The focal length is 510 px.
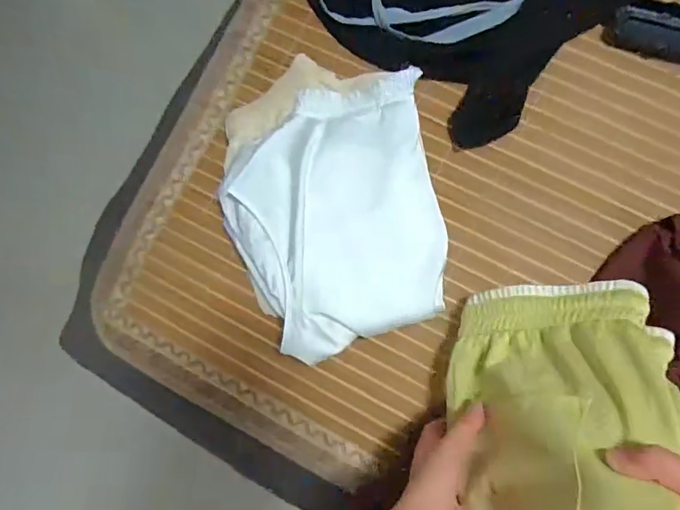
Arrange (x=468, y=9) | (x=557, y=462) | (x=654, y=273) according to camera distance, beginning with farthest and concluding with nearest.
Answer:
(x=468, y=9), (x=654, y=273), (x=557, y=462)

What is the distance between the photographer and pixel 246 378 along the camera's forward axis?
62.0cm

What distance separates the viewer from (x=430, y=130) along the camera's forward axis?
58.8 cm

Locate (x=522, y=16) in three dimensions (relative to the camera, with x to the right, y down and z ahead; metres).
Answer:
(0.207, -0.271, 0.570)

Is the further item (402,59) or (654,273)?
(402,59)

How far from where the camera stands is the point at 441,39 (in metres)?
0.585

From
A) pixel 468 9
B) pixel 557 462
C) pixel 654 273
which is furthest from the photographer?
pixel 468 9

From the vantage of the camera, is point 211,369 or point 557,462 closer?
point 557,462

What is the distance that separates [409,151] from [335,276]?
0.526ft

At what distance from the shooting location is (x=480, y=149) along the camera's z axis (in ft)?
1.919

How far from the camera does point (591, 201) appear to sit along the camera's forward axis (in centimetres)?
57.2

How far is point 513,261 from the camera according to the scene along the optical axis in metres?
0.578

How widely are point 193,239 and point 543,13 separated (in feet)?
1.597

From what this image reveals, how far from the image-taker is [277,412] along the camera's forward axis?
24.08 inches

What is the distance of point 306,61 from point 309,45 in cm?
3.4

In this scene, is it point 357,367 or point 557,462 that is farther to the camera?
point 357,367

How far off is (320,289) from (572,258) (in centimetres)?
28.9

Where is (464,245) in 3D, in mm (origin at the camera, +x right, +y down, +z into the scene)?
(145, -11, 585)

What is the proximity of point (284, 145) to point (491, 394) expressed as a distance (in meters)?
0.334

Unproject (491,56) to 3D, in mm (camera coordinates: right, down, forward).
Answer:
(174, -228, 576)

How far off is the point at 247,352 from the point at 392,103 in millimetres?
339

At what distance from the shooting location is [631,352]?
1.263 feet

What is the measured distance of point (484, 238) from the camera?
1.912ft
